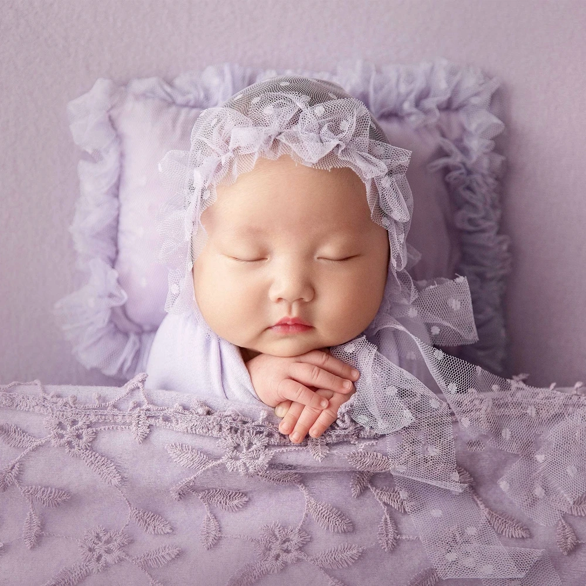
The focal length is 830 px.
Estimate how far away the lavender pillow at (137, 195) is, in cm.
49.0
